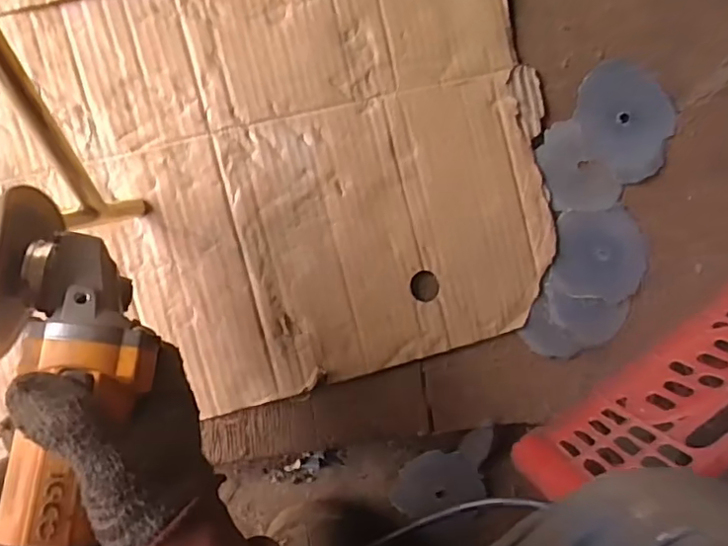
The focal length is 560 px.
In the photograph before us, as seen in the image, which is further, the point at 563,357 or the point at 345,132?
the point at 563,357

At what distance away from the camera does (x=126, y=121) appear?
42.1cm

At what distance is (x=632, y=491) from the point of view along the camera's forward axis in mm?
285

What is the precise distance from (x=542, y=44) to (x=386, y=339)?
0.278 m

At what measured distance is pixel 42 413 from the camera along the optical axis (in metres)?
0.262

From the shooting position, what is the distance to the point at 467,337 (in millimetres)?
478

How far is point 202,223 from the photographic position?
0.437m

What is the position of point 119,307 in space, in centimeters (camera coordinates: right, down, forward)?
(-14.3, 2.0, 32.6)

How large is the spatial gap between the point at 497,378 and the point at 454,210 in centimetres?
14.8

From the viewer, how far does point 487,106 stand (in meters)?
0.467

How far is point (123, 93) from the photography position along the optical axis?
16.48 inches

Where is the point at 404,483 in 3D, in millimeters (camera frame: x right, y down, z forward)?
(37, 193, 521)

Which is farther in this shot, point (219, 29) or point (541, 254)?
point (541, 254)

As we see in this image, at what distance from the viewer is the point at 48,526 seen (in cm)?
27.2

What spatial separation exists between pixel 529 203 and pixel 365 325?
0.169 m

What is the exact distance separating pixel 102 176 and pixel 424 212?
0.830ft

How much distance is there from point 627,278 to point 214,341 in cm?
35.3

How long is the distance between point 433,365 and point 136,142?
0.297 meters

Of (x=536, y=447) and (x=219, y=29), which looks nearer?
(x=219, y=29)

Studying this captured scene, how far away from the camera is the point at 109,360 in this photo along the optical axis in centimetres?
29.7

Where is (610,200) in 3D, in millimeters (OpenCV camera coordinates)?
(211, -62, 490)
